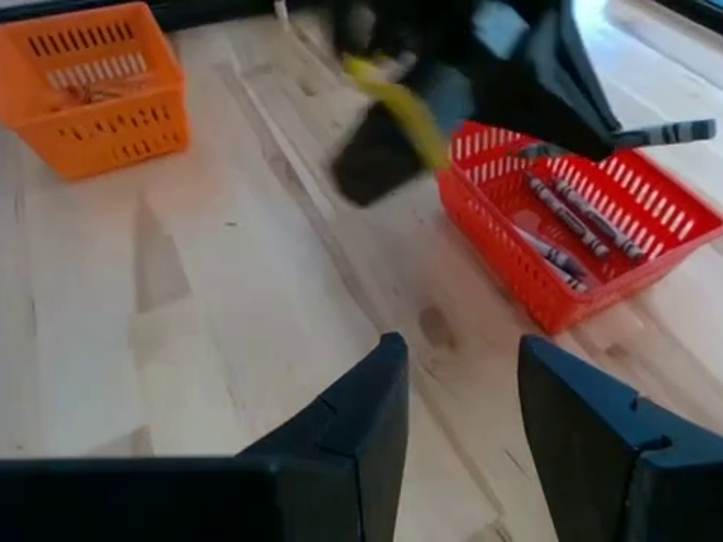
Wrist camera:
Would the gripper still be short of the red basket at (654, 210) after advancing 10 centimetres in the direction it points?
Yes.
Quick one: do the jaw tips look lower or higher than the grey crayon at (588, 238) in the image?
Lower.
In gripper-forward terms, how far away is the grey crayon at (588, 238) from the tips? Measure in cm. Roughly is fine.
About 21 centimetres.
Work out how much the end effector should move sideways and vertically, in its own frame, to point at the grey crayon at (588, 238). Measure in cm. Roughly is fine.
10 centimetres right; 4 centimetres down.
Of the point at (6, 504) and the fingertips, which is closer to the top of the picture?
The fingertips.
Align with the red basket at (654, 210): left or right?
Right.
